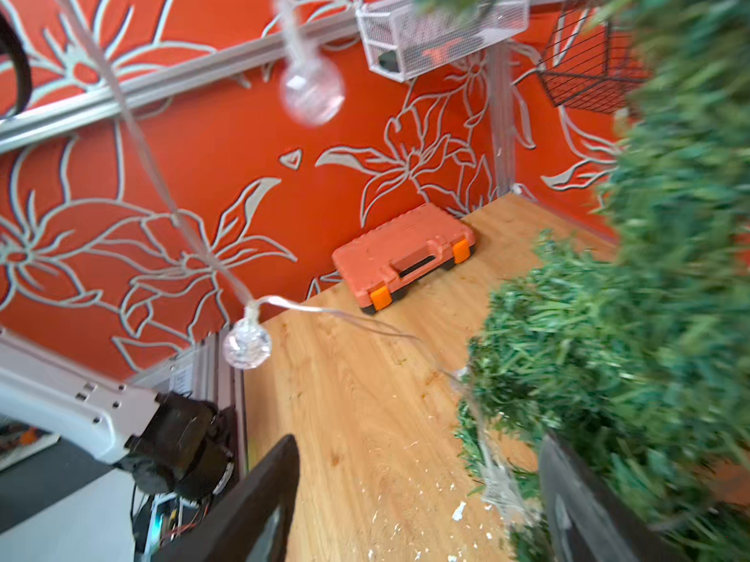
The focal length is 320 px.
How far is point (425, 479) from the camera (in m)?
0.400
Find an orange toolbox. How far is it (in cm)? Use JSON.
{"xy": [422, 241], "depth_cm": 68.0}
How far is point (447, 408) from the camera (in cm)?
46.0
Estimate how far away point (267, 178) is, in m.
0.617
